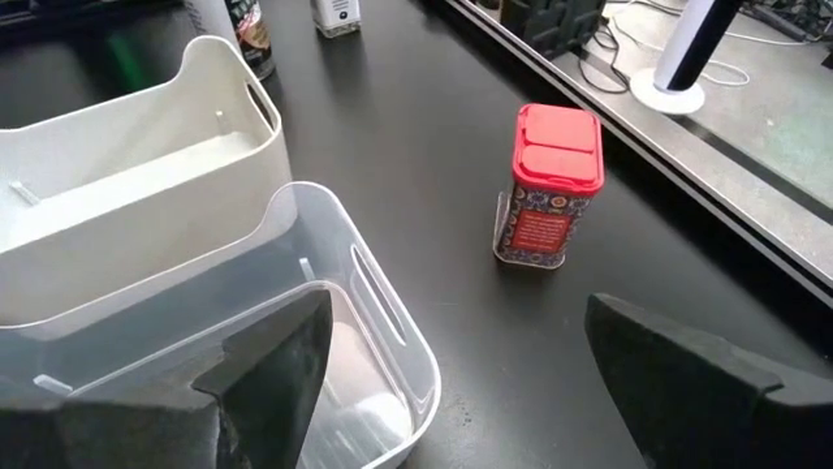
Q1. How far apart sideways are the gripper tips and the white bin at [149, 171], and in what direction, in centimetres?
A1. left 22.5

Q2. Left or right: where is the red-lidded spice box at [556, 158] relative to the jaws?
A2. right

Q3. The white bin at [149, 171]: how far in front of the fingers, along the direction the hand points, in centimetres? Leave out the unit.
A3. 22.9

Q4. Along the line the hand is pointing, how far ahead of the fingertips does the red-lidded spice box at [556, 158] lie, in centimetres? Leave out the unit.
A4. 12.9

